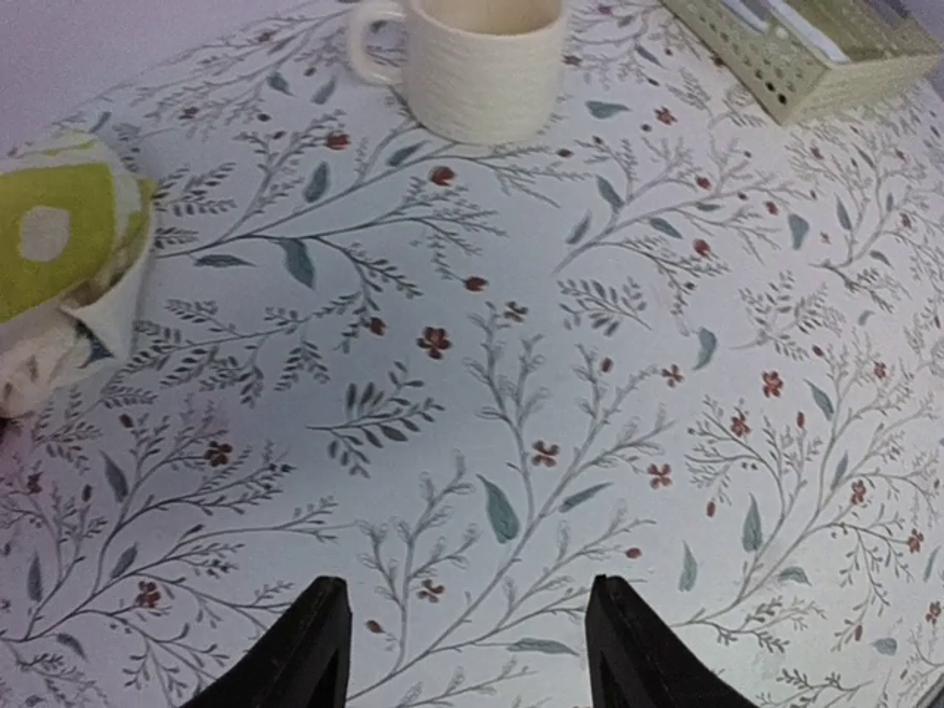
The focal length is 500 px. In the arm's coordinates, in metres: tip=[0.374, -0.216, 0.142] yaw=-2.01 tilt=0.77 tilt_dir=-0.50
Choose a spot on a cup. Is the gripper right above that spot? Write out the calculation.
Cup: at (480, 77)
Spot straight below the gripper: (452, 550)
Error right in the image ≈ 0.012 m
Error up in the image ≈ 0.234 m
Image right, in the arm's axes = (cos(yaw), sin(yaw)) = (cos(-2.01), sin(-2.01)) = (-0.425, -0.905)
Image up, in the arm's axes = (-sin(yaw), cos(yaw)) = (0.905, -0.425)
Move = error right × image right + error up × image up = 0.012 × (-0.425, -0.905) + 0.234 × (0.905, -0.425) = (0.207, -0.110) m
Goal = tip + move = (0.374, -0.216) + (0.207, -0.110) = (0.581, -0.326) m
Distance to move = √(0.207² + (-0.110)²) = 0.234 m
Lined up (within 0.02 m)? 0.234 ≥ 0.02, so no
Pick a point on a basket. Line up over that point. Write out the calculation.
Basket: at (785, 70)
Spot straight below the gripper: (452, 550)
Error right in the image ≈ 0.247 m
Error up in the image ≈ 0.309 m
Image right, in the arm's axes = (cos(yaw), sin(yaw)) = (cos(-2.01), sin(-2.01)) = (-0.425, -0.905)
Image up, in the arm's axes = (-sin(yaw), cos(yaw)) = (0.905, -0.425)
Move = error right × image right + error up × image up = 0.247 × (-0.425, -0.905) + 0.309 × (0.905, -0.425) = (0.175, -0.355) m
Goal = tip + move = (0.374, -0.216) + (0.175, -0.355) = (0.549, -0.571) m
Distance to move = √(0.175² + (-0.355)²) = 0.396 m
Lined up already (within 0.02 m)? 0.396 ≥ 0.02, so no
